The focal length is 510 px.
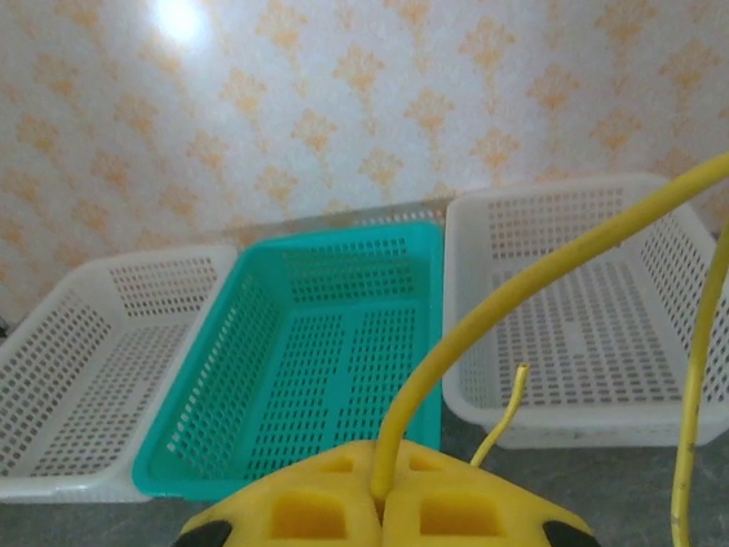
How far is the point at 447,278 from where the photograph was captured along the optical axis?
0.53 metres

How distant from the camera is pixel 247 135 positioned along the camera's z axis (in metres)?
0.64

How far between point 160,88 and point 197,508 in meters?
0.47

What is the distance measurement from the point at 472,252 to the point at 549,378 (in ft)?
0.60

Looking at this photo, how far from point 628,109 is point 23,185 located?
795mm

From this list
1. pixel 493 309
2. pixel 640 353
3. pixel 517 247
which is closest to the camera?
pixel 493 309

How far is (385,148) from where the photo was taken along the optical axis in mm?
629

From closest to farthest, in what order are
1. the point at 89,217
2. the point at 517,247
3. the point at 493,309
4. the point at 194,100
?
the point at 493,309 → the point at 194,100 → the point at 517,247 → the point at 89,217

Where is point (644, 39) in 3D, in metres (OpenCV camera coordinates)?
(0.297, -0.248, 0.520)

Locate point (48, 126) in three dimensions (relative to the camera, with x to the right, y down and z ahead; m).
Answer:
(-0.402, -0.188, 0.656)

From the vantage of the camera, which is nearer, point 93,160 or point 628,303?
point 628,303

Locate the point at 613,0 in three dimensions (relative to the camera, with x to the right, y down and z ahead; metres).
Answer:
(0.254, -0.278, 0.501)

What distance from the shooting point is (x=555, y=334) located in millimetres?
562

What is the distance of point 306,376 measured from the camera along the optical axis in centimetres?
60.5

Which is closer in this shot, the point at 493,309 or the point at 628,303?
the point at 493,309

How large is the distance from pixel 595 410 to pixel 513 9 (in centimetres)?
40.5

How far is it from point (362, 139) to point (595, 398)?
39.4 centimetres

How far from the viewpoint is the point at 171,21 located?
1.841ft

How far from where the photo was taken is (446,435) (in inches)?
19.86

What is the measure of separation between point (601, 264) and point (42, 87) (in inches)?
28.59

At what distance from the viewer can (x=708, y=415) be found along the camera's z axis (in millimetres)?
346

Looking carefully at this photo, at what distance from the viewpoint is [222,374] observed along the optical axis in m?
0.56

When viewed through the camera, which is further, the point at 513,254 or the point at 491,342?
the point at 513,254
